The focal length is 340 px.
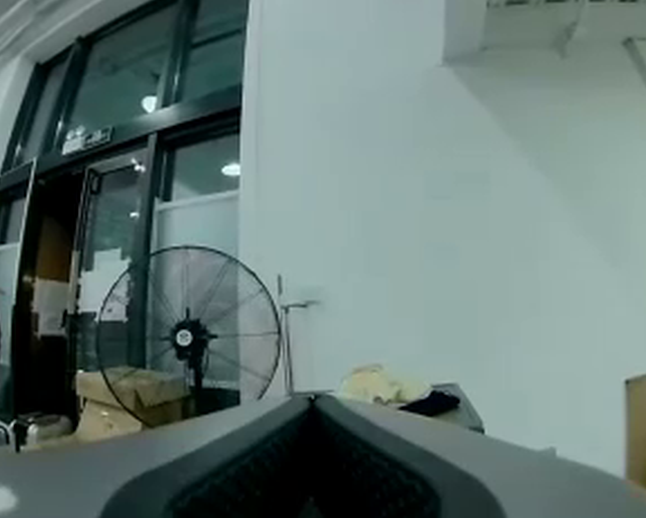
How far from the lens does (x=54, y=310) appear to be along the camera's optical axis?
268.3cm

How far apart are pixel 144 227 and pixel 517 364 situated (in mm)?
2334

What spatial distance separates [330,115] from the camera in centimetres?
167.4

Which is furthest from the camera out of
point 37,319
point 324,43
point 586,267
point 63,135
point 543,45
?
point 63,135

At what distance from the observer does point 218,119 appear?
87.37 inches

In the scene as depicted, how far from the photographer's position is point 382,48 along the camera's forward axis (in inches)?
65.63

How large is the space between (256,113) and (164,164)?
3.381ft

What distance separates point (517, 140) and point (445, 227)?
55.3 centimetres

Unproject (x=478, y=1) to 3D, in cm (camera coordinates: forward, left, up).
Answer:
(118.3, -69.8, 112.7)

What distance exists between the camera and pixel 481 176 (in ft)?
4.658

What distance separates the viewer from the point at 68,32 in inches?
117.41

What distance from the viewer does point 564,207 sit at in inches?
51.11

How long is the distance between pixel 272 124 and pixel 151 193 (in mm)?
1131

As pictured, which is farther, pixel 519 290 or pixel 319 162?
pixel 319 162

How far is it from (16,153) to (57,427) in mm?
3635

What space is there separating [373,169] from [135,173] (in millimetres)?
1925

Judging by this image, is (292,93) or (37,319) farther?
(37,319)

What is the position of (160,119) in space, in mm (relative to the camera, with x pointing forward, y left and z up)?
(2311, 1247, 1055)

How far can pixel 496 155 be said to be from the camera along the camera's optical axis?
1413mm

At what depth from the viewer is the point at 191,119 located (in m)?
2.215

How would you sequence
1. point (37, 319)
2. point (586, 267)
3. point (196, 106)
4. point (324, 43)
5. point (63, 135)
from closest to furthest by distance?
point (586, 267) < point (324, 43) < point (196, 106) < point (37, 319) < point (63, 135)

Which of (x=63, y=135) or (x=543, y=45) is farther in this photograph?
(x=63, y=135)

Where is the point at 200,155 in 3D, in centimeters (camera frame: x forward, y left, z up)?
(235.1, 90.7, 76.0)
